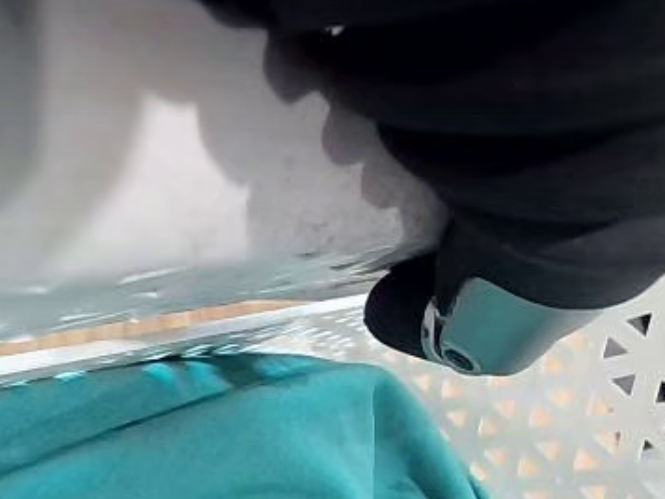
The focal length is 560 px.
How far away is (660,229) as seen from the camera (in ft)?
0.224

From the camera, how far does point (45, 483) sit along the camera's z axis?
10.1 cm

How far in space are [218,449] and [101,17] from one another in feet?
0.299

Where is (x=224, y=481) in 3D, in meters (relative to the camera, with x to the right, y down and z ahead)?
(-0.022, 0.048, 0.114)

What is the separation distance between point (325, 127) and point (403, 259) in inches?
1.20

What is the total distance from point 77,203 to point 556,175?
4.9 centimetres

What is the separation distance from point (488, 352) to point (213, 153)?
55 millimetres

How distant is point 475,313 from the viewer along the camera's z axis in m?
0.084

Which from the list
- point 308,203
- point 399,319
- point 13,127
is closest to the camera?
point 13,127

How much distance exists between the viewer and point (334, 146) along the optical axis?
69 millimetres

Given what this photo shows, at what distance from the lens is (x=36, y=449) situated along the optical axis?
0.105 metres

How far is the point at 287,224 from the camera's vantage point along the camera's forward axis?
7.0 centimetres

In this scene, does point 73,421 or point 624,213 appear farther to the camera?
point 73,421

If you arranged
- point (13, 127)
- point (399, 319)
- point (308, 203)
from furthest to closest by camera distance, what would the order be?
point (399, 319), point (308, 203), point (13, 127)

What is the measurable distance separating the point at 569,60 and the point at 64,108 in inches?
1.80

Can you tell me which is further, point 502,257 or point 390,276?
point 390,276

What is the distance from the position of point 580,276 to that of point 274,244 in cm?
3.9

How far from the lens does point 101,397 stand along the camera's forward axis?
115 millimetres

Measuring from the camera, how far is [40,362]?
0.109 metres

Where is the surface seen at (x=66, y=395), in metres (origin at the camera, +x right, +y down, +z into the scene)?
(-0.055, 0.030, 0.113)

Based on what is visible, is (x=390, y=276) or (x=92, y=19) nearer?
(x=92, y=19)

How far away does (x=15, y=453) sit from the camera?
10.4cm

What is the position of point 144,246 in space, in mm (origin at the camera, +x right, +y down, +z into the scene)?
(-20, 0, 59)
